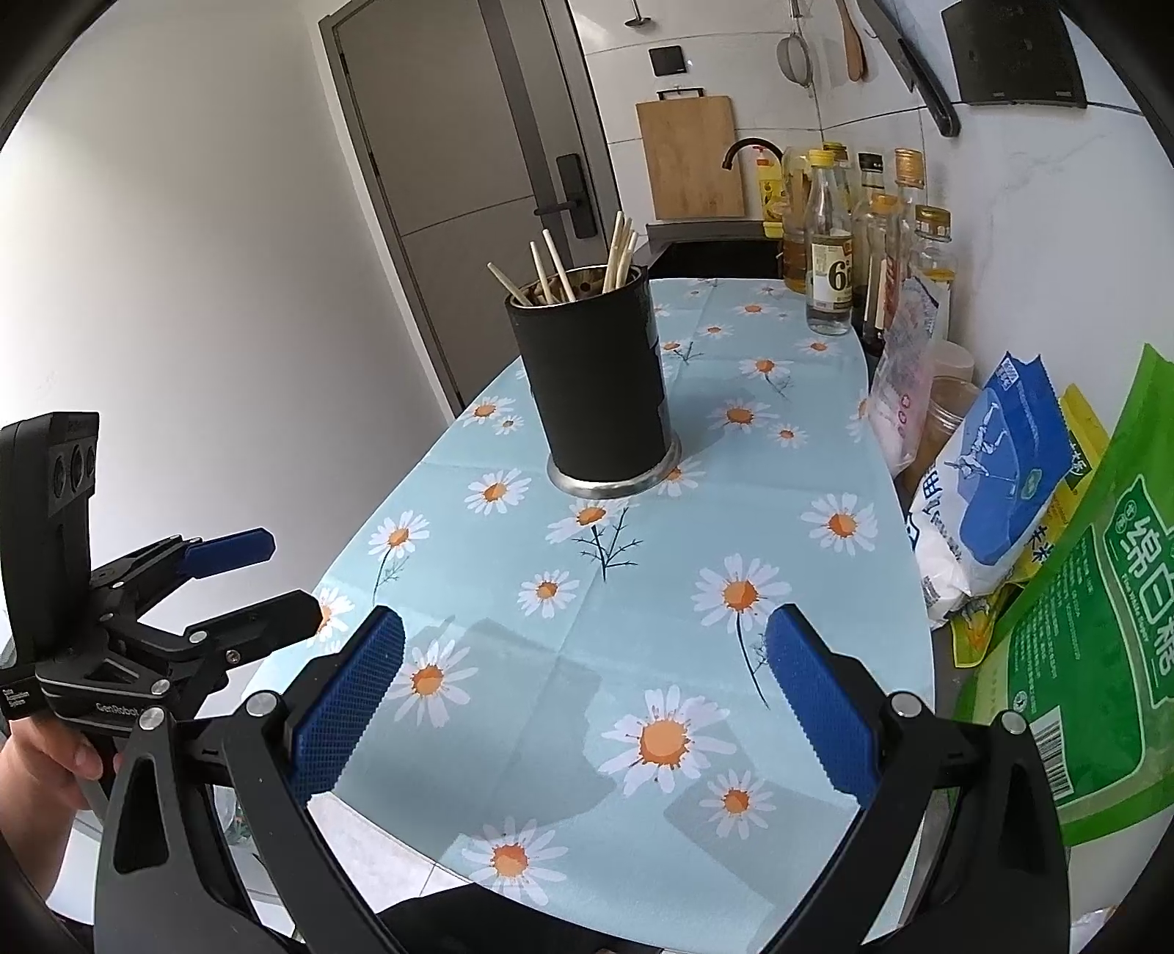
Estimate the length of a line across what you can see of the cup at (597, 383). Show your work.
True size ≈ 9.8 cm
Edges: (535, 399), (661, 367)
Size in the image = √((661 − 535)² + (399 − 367)²) = 130 px
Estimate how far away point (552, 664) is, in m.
0.260
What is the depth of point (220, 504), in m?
1.021
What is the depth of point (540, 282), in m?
0.339
